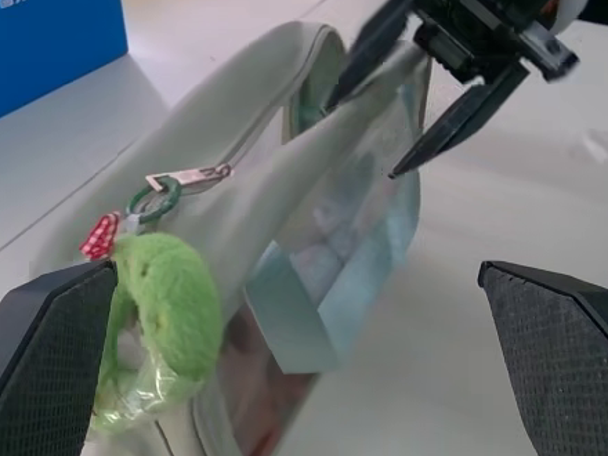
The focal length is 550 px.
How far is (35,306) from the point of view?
70 millimetres

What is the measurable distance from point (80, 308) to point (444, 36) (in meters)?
0.245

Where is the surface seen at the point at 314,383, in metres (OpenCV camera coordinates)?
(0.005, 0.085, 0.299)

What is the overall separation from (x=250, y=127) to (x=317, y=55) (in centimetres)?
6.0

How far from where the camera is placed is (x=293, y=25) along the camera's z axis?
283 millimetres

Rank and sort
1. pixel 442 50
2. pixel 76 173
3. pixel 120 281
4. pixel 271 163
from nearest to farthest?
1. pixel 120 281
2. pixel 271 163
3. pixel 442 50
4. pixel 76 173

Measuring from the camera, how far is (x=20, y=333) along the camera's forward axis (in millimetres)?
64

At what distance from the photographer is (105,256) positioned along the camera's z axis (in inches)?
6.40

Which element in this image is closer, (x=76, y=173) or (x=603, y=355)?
(x=603, y=355)

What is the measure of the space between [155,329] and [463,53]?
0.207m

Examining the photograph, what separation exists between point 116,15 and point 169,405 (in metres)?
0.510

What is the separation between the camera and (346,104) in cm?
25.4

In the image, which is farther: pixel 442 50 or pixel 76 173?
pixel 76 173

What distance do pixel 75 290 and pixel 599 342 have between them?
0.236 feet

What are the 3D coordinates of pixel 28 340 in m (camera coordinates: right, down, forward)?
(-0.034, 0.014, 0.064)

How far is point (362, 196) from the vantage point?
0.271 meters

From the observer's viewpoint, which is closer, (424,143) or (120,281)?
(120,281)

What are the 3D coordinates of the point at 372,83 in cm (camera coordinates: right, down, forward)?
(3.2, -6.8, 26.4)

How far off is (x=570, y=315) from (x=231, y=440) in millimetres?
179

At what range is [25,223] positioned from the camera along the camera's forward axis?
15.52 inches

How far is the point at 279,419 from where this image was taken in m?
0.276

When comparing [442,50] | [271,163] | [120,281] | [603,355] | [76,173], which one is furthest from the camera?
[76,173]

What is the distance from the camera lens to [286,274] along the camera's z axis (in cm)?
21.7
